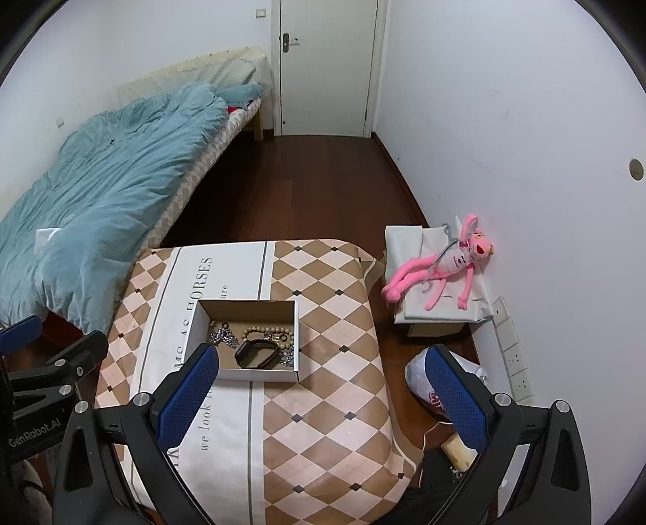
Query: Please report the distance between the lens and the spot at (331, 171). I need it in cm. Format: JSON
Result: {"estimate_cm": 168}
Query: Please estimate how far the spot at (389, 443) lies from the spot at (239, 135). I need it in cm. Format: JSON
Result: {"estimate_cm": 252}
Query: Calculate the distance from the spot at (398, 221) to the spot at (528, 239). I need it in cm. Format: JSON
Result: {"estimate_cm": 87}
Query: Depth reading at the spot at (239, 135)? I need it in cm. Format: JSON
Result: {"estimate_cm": 204}
